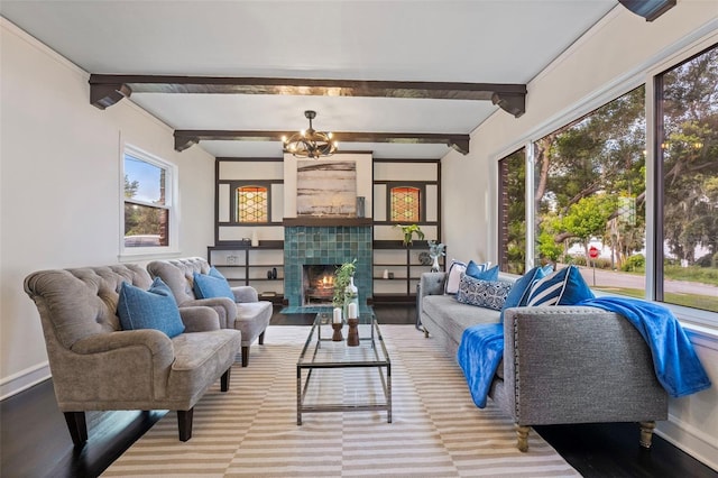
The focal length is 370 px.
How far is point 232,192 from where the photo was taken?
6930 millimetres

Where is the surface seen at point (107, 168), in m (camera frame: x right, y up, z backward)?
(-2.57, 0.72, -3.76)

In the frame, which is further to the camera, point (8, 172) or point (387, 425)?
point (8, 172)

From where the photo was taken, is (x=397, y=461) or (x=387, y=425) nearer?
(x=397, y=461)

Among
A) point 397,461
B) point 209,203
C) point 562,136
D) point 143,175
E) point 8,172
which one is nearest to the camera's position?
point 397,461

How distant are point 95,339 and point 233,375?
1247 mm

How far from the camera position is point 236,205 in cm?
695

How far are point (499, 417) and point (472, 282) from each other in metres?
1.61

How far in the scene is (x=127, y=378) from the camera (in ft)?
6.41

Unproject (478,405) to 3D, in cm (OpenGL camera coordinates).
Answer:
(73, -101, -223)

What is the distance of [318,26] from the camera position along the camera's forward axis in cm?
269

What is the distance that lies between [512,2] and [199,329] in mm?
3133

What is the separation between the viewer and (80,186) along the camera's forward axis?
3.35 meters

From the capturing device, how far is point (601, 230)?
2867 millimetres

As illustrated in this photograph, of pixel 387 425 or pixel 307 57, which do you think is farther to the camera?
pixel 307 57

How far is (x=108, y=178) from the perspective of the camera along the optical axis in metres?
3.76

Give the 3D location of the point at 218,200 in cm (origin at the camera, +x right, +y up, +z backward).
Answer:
(-264, 73, -691)

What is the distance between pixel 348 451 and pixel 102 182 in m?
3.49

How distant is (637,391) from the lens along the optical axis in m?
1.90

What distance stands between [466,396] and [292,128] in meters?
4.06

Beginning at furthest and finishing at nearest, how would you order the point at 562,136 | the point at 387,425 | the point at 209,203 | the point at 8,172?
the point at 209,203, the point at 562,136, the point at 8,172, the point at 387,425

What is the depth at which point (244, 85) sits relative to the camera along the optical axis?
357cm

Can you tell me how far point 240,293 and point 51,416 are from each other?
184 cm
